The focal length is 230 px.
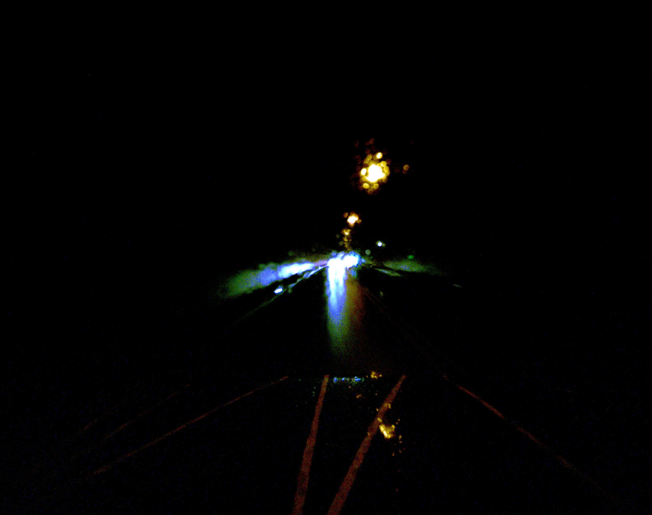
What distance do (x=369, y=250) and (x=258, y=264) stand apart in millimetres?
39253

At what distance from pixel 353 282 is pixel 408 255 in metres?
7.74

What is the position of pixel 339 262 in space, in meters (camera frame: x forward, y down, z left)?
(43.01, 0.50, -2.24)

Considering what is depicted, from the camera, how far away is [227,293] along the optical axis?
7750 millimetres

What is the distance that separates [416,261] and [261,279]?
492 inches

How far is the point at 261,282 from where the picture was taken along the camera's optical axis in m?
11.5

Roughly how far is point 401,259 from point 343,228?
7.58 m

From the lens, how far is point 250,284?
1003 cm

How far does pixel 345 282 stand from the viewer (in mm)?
15554

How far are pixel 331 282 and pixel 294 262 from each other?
273 inches

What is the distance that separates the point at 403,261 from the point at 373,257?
1982 centimetres

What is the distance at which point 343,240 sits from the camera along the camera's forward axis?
150ft

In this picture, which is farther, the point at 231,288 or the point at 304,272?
the point at 304,272

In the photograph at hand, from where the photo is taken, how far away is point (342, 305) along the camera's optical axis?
26.3 ft

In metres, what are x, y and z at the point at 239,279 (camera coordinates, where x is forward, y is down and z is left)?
(9.06, 0.75, 3.47)

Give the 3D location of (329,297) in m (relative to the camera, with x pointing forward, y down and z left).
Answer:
(9.91, 1.60, -0.09)

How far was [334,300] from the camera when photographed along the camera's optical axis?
9.20 meters

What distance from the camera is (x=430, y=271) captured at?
15.6 meters

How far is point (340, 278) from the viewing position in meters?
18.4
